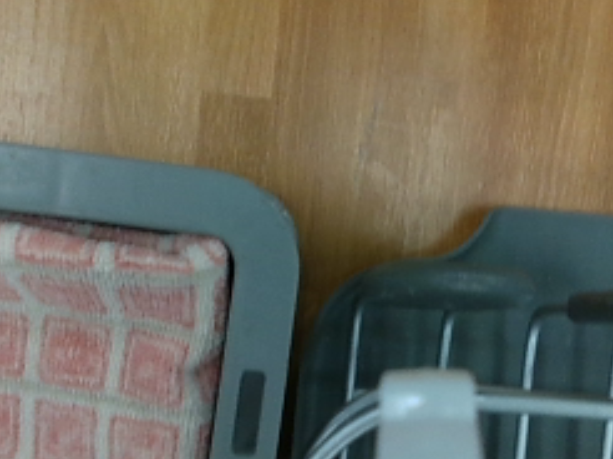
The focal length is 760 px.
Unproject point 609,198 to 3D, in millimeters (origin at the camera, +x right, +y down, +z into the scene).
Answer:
(124, -13, 306)

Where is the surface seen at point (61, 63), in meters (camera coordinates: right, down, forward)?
(-0.094, -0.063, 0.304)

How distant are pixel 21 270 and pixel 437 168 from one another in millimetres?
173

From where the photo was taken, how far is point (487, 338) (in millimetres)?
286

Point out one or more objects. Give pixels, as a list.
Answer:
- white cup (432,435)

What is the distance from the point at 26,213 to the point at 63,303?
2.5cm

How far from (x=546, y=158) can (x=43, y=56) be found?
20.1 cm

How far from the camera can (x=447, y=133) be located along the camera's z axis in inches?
12.02

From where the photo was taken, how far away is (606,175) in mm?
306

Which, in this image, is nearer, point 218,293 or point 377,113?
point 218,293

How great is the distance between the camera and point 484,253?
0.283 metres

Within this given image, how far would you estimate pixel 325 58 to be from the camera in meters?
0.304

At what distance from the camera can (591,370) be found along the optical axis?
0.927 ft

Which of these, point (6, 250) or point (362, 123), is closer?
point (6, 250)

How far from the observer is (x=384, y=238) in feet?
1.005

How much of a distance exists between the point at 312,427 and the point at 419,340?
5.2 cm

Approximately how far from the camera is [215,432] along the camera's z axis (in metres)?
0.189
